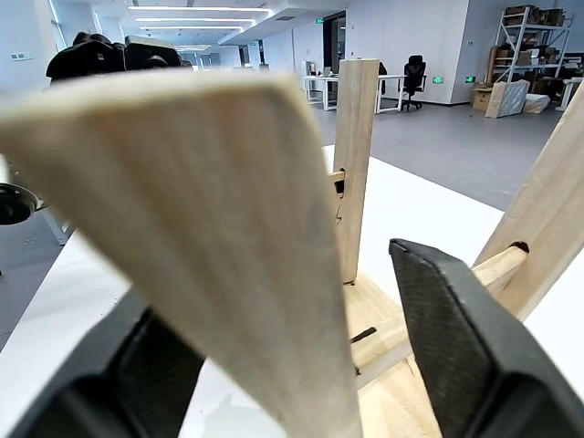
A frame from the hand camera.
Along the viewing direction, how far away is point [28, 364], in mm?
274 millimeters
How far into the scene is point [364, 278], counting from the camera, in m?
0.347 meters
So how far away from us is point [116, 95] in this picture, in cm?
3.7 centimeters
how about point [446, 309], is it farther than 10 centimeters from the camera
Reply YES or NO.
NO
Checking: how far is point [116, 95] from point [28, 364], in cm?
37.5 centimeters
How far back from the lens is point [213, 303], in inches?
2.1 inches
